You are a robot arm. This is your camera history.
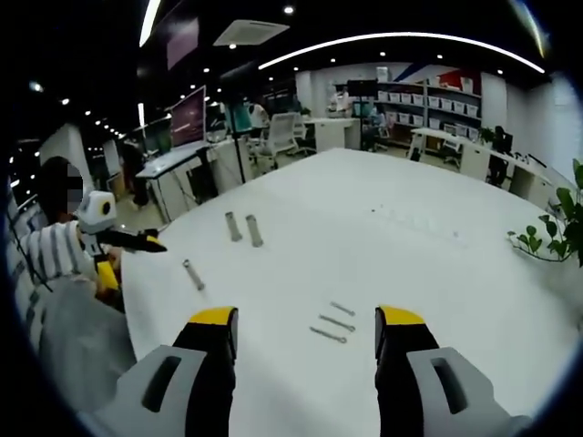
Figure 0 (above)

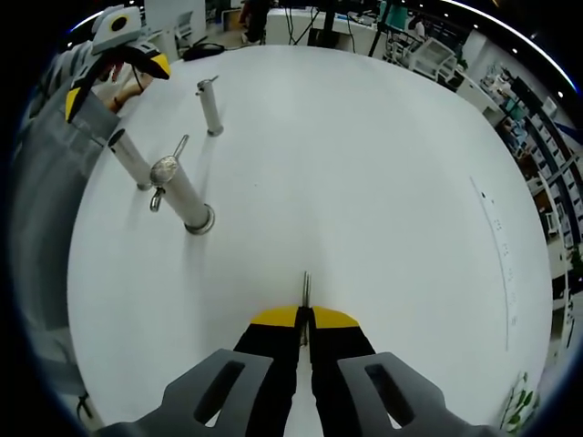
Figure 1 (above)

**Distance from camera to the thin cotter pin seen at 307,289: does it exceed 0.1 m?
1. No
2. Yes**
2. Yes

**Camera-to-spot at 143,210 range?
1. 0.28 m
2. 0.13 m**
2. 0.13 m

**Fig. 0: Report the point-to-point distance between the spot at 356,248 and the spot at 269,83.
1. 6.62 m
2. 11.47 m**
1. 6.62 m

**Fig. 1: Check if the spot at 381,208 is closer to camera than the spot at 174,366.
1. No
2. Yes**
1. No

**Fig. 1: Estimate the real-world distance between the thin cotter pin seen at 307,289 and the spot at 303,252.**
0.03 m

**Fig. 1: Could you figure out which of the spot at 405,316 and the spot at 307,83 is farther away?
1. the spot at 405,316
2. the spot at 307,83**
2. the spot at 307,83

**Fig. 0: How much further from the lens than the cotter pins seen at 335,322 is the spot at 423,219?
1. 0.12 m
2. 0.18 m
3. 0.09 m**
2. 0.18 m

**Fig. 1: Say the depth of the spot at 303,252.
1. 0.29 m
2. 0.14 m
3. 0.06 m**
2. 0.14 m

